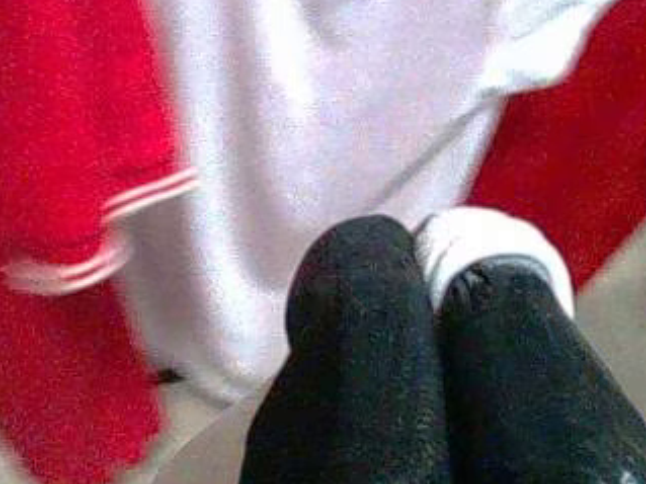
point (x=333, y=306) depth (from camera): 7.3 cm
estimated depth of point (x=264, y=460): 6.7 cm
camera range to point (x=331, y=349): 6.9 cm
